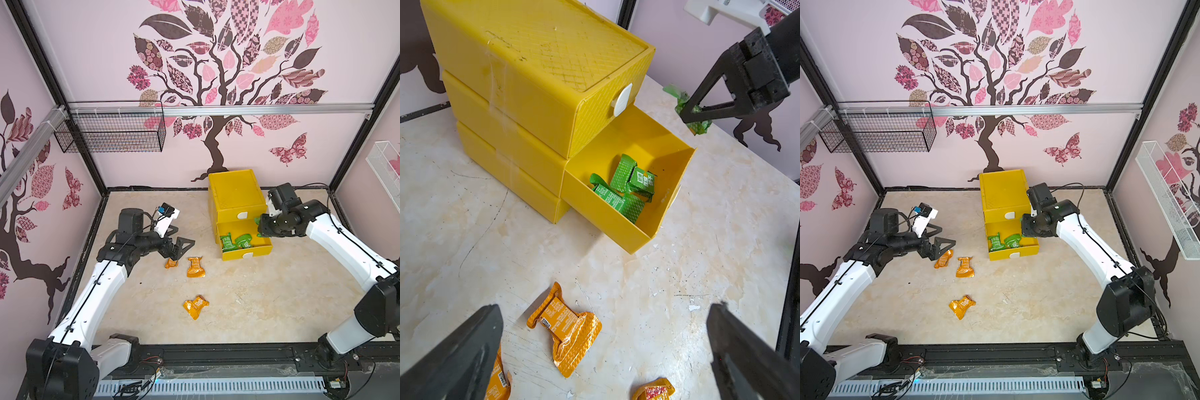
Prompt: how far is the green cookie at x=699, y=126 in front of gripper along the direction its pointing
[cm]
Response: 23.7 cm

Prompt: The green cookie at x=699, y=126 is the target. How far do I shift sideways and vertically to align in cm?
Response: Right by 13.2 cm, up by 2.7 cm

